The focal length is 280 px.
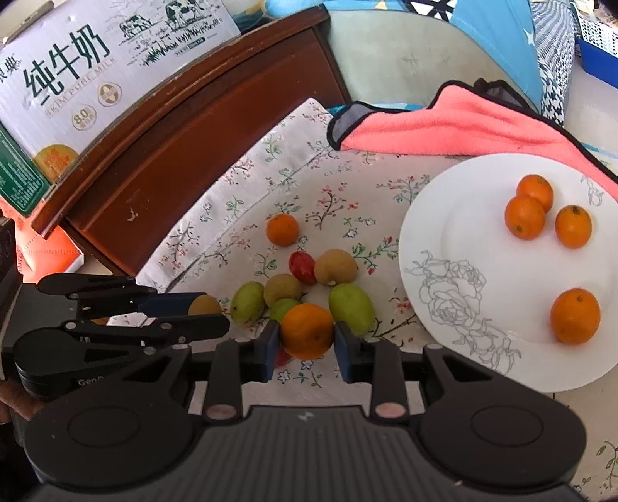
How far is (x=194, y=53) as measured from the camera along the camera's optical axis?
29.4 centimetres

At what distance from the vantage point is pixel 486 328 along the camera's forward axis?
138 millimetres

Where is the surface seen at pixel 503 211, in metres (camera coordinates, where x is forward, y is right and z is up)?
(0.183, 0.154, 0.038)

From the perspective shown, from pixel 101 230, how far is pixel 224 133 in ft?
0.639

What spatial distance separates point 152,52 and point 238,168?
0.201 m

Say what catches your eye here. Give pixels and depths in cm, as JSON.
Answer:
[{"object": "white plate", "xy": [443, 247], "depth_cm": 18.7}, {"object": "orange", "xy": [306, 329], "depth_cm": 13.3}, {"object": "green fruit", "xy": [351, 309], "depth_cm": 17.3}]

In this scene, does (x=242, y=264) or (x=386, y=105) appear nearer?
(x=242, y=264)

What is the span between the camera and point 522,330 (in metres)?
0.130

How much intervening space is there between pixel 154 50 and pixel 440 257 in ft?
1.285

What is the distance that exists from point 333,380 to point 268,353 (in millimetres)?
86

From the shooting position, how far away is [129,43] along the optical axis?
0.226 m

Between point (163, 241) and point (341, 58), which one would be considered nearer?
point (163, 241)

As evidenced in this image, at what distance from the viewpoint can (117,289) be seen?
182 millimetres

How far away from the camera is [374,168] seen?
0.284 metres

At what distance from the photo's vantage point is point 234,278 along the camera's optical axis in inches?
10.49

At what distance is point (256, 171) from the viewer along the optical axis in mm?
340

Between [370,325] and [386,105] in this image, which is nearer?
[370,325]

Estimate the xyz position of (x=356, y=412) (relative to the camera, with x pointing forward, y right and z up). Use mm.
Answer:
(56, 11, -33)
